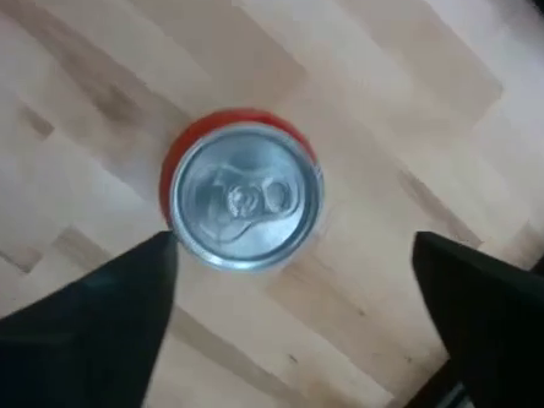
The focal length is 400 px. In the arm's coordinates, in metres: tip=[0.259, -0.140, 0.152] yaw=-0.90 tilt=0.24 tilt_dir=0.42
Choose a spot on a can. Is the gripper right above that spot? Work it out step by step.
Can: pixel (241, 174)
Going straight down, the gripper lands at: (291, 222)
Error right in the picture ≈ -0.017 m
Error up in the picture ≈ 0.017 m
Picture right, in the arm's axes = (cos(yaw), sin(yaw)) = (cos(-0.90), sin(-0.90)) = (0.622, -0.783)
Picture up, in the arm's axes = (-sin(yaw), cos(yaw)) = (0.783, 0.622)
Move = error right · picture right + error up · picture up = -0.017 · (0.622, -0.783) + 0.017 · (0.783, 0.622) = (0.003, 0.024) m
New position = tip + move = (0.259, -0.140) + (0.003, 0.024) = (0.262, -0.116) m
Distance to move = √(0.003² + 0.024²) = 0.024 m
Lined up (within 0.02 m)? 0.024 ≥ 0.02, so no
